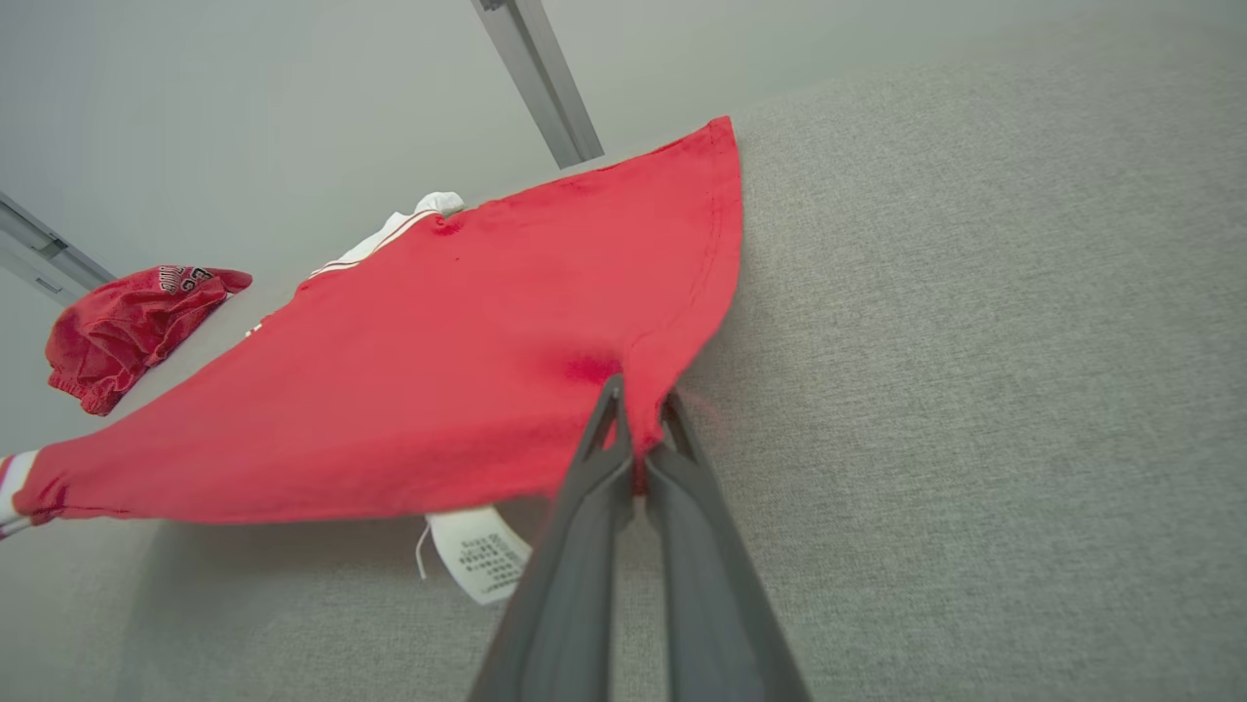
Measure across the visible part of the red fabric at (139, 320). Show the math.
True size ≈ 10.2 cm
Edge pixels: (107, 284), (168, 351)
Size in the image = √((168 − 107)² + (351 − 284)²) = 91 px
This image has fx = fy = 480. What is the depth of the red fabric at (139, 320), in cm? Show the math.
Distance = focal length × true size / size in the image = 480 × 10.2 / 91 = 53.8 cm
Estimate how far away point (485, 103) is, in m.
0.688
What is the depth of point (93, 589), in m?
0.313
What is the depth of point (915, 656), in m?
0.140
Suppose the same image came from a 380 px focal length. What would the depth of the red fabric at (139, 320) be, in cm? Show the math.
Distance = focal length × true size / size in the image = 380 × 10.2 / 91 = 42.6 cm
